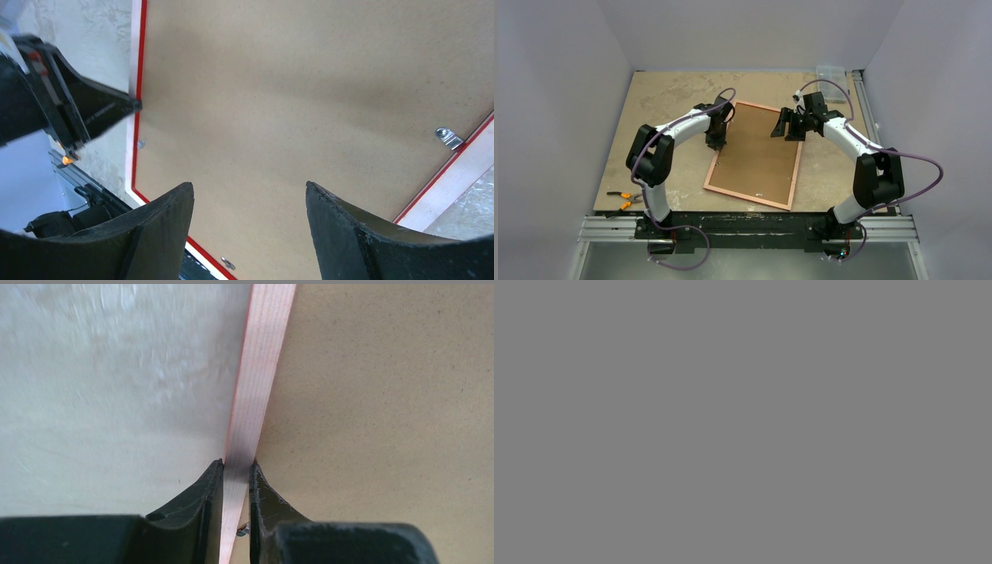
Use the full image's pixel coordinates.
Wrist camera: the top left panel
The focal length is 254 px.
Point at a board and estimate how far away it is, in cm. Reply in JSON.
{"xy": [303, 87], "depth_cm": 21.6}
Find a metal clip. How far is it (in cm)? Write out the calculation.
Pixel: (448, 137)
Opposite edges: (438, 129), (459, 147)
Apparent span = √((459 - 438)² + (147 - 129)²) = 28 px
Physical span ≈ 1.8 cm
Depth = focal length · physical span / apparent span = 254 · 1.8 / 28 = 16.3 cm
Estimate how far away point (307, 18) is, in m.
0.196
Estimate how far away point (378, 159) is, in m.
0.198
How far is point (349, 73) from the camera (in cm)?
19.1
